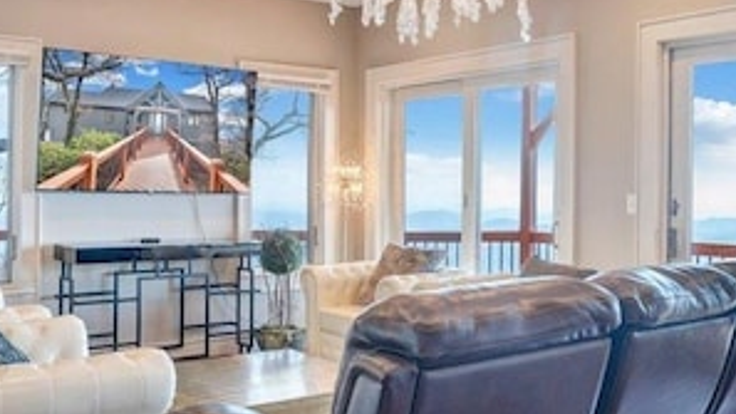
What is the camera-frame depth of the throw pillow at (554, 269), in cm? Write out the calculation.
Edges: (521, 267), (597, 270)
True span parallel to the image plane ≈ 35.6 cm
Apparent span = √((597 − 521)² + (270 − 267)²) = 76 px
Focal length ≈ 850 px
Distance = focal length × true span ÷ apparent span = 850 × 35.6 ÷ 76 = 398.2 cm
